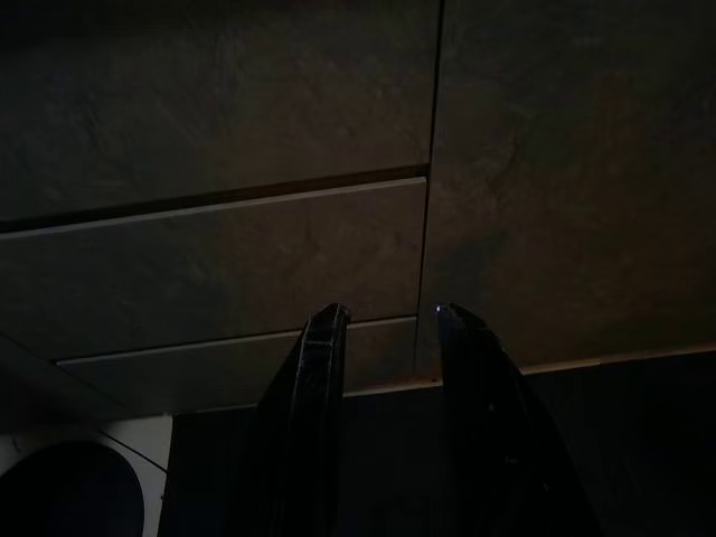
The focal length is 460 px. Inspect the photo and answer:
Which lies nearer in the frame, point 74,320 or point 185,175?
point 185,175

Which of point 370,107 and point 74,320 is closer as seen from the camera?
point 370,107

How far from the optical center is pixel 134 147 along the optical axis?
333mm

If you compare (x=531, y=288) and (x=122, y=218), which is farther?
(x=531, y=288)

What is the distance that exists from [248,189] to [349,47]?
0.479ft

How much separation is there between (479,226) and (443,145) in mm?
118

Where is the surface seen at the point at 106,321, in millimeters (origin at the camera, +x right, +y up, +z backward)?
(-299, -72, -529)

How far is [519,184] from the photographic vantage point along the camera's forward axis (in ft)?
1.327

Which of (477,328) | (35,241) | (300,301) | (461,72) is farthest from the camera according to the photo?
(300,301)

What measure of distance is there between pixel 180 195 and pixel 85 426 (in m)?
0.738

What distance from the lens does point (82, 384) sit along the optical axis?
0.675 meters

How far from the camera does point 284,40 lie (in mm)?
280

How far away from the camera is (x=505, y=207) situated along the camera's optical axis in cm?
42.9

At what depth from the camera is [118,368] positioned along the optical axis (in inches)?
25.20

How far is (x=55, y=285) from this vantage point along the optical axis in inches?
18.17

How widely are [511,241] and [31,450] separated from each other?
0.970m

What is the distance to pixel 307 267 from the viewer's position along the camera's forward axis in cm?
47.9

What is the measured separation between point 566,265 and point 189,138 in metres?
0.425

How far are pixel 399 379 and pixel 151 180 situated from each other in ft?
1.867

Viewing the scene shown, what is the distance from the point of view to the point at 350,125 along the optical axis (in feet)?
1.101

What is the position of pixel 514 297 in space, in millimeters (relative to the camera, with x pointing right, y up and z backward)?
(194, -46, -579)

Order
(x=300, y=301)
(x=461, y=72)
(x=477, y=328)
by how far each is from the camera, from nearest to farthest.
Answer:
(x=477, y=328), (x=461, y=72), (x=300, y=301)

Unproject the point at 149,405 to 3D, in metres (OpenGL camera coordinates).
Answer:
(-0.372, -0.254, -0.788)
